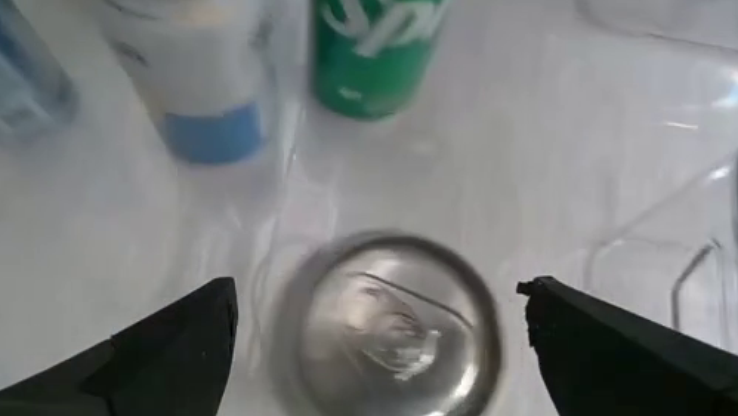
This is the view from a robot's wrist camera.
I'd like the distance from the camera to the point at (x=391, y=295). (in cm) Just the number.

25.1

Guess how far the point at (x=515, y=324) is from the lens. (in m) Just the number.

0.256

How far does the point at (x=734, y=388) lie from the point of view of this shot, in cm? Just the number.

6.1

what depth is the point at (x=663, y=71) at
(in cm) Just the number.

32.7

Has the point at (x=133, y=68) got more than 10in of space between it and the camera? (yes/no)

No.

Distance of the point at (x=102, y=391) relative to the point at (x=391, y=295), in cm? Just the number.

20.1

